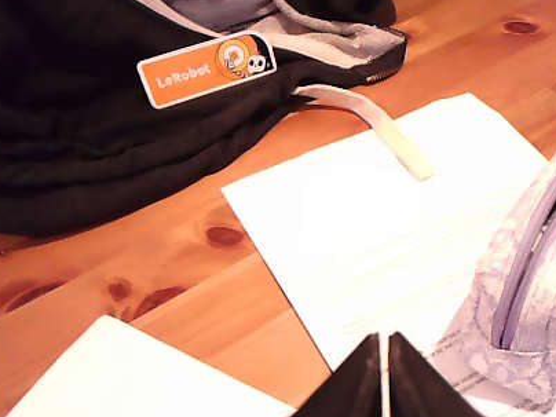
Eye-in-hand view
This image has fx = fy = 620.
How much distance separates the camera from the orange tag seen at 205,68?
A) 46.6 cm
B) 23.8 cm
C) 91.3 cm
Answer:
A)
Planning a pinch grasp: is the orange tag seen at 205,68 narrower than the 8.5 cm finger gap?
A) No
B) Yes
Answer:
B)
Give me a length estimate for the orange tag seen at 205,68.
A) 30.5 cm
B) 10.1 cm
C) 53.0 cm
D) 17.5 cm
Answer:
B)
